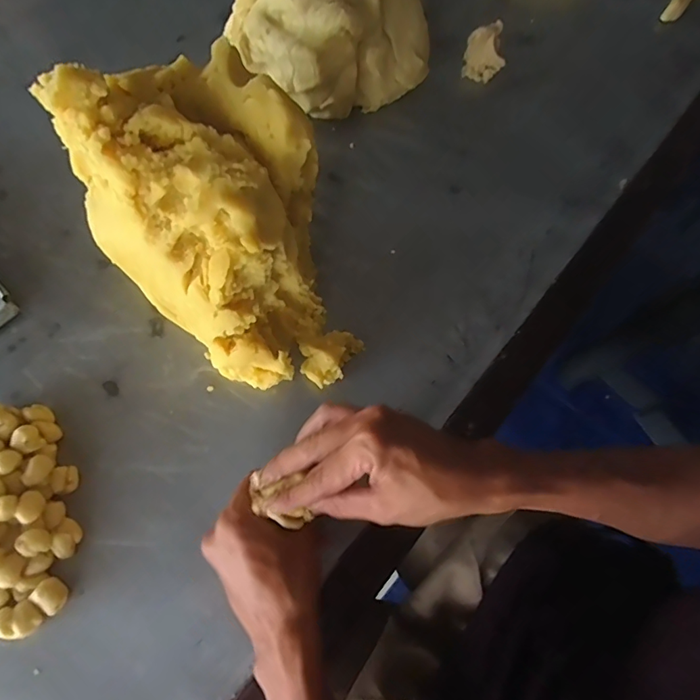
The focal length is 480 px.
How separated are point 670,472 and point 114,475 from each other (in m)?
0.42

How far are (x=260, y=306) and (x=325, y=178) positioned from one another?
0.612ft

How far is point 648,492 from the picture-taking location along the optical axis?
328 mm

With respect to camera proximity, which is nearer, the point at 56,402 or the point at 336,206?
the point at 56,402

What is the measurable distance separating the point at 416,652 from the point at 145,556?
0.27 metres

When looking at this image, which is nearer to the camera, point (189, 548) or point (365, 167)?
point (189, 548)

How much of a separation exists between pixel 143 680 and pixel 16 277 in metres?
0.36

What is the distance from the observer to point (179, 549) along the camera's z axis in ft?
1.24

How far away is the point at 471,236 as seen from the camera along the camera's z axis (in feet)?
1.62

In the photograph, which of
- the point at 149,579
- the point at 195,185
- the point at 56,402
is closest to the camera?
the point at 195,185

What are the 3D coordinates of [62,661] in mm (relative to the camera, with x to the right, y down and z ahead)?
(-210, 227, 341)

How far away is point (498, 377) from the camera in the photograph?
4.038ft

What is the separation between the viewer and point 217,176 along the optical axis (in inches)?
13.12

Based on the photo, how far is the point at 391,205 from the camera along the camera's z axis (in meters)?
0.50

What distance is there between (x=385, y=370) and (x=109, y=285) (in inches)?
10.86

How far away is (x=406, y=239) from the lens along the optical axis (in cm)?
48.7

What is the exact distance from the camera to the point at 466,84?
0.57 metres

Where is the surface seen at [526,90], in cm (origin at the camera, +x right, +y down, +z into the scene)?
(20.4, -30.0, 57.1)

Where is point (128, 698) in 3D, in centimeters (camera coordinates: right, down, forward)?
(-15.9, 25.0, 33.6)

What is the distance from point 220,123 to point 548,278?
1.092 feet

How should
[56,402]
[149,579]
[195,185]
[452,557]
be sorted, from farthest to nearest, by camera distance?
[452,557] > [56,402] > [149,579] > [195,185]

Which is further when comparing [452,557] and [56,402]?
[452,557]

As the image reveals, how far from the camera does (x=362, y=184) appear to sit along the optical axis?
509 millimetres
